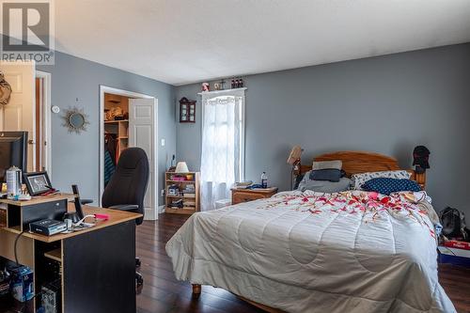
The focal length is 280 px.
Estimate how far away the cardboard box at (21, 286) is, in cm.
220.9
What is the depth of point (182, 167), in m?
5.21
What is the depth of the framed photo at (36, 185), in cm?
173.9
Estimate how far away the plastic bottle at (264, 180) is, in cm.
451.8
